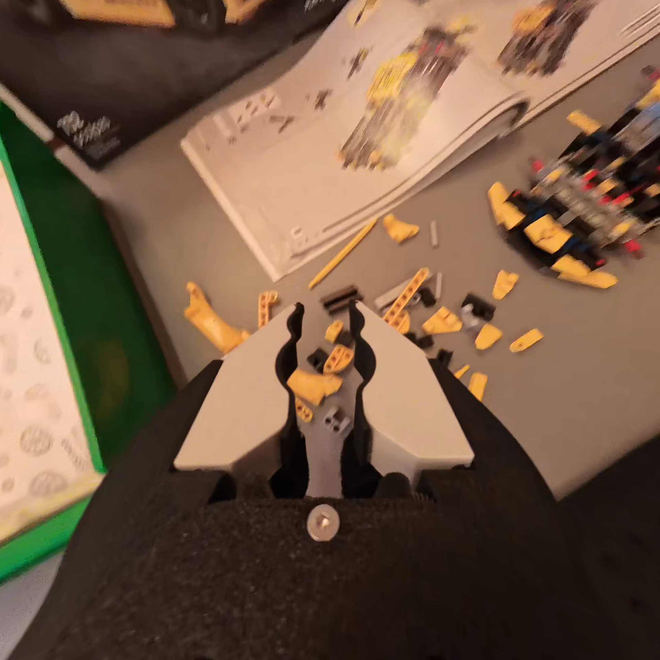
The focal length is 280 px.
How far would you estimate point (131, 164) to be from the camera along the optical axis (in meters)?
0.282

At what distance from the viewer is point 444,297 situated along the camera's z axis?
9.05 inches

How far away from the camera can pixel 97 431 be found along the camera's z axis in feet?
0.391

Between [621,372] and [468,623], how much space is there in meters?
0.260

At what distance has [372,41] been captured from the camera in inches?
10.44

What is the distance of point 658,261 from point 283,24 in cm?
42.1

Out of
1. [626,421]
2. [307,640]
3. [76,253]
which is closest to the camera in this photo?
[307,640]

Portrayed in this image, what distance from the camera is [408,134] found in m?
0.252

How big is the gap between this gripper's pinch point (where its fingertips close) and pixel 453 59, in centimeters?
26.3

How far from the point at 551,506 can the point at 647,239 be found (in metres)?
0.304

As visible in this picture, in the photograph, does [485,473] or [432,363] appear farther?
[432,363]

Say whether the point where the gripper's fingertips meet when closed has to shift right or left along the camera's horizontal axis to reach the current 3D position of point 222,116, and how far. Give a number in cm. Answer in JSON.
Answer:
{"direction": "left", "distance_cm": 11.3}

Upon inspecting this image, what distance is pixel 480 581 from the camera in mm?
43

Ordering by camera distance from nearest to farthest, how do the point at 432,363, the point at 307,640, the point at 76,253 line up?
the point at 307,640 < the point at 432,363 < the point at 76,253

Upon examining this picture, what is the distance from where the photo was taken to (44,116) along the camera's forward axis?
0.229m

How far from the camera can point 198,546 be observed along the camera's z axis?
0.047 meters

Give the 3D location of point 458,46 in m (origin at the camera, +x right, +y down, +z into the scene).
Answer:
(0.114, -0.251, 0.246)

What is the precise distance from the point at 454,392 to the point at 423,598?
2.01 inches

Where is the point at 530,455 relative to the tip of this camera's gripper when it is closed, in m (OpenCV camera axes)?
(0.143, 0.103, 0.044)

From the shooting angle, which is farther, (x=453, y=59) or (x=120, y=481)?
(x=453, y=59)

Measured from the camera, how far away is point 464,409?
0.076 meters

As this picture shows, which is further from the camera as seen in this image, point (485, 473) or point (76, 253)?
point (76, 253)

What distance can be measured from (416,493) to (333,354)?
0.496ft

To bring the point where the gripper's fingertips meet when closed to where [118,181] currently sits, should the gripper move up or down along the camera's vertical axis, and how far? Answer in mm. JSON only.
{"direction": "up", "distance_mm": 134}

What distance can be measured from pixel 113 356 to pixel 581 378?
1.042 ft

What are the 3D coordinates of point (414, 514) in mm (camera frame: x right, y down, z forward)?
(15, 34, 51)

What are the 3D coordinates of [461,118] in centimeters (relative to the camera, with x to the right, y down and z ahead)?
(11.2, -18.1, 23.6)
